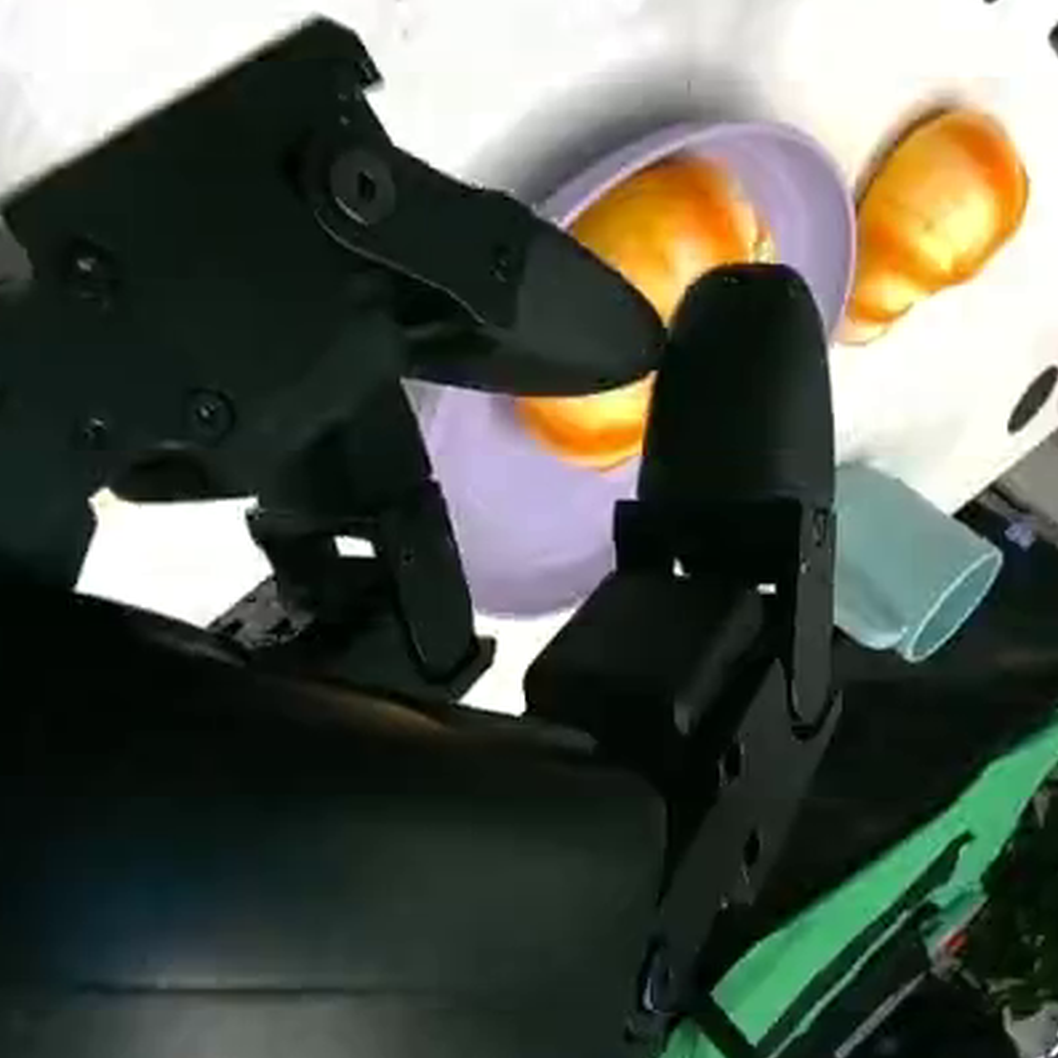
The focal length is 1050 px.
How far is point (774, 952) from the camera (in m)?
0.967
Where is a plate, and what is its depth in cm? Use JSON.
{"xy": [806, 198], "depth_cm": 37.1}
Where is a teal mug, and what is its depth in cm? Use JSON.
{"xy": [899, 582], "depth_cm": 54.4}
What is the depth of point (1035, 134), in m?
0.500
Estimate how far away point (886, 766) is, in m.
1.058
